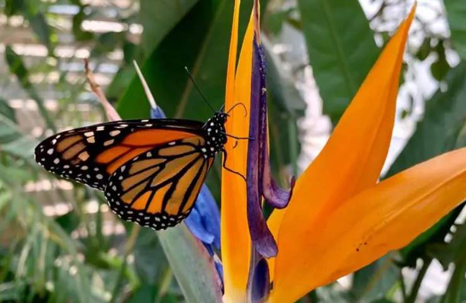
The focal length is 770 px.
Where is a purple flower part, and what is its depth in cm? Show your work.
Position in the image: (257, 160)
Opposite edges: (255, 40), (261, 254)
Apparent size = √((261 − 255)² + (254 − 40)²) = 214 px
Physical size ≈ 6.0 cm
Depth = focal length × physical size ÷ apparent size = 770 × 6.0 ÷ 214 = 21.6 cm
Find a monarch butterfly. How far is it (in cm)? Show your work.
Position in the image: (140, 164)
Opposite edges: (36, 160), (238, 173)
Apparent size = √((238 − 36)² + (173 − 160)²) = 202 px
Physical size ≈ 7.2 cm
Depth = focal length × physical size ÷ apparent size = 770 × 7.2 ÷ 202 = 27.4 cm
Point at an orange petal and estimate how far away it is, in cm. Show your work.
Position in the image: (342, 162)
Opposite edges: (274, 287), (414, 7)
Apparent size = √((414 − 274)² + (287 − 7)²) = 313 px
Physical size ≈ 8.8 cm
Depth = focal length × physical size ÷ apparent size = 770 × 8.8 ÷ 313 = 21.6 cm
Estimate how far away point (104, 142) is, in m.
0.27
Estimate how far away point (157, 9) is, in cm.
31.7
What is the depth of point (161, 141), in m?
0.28
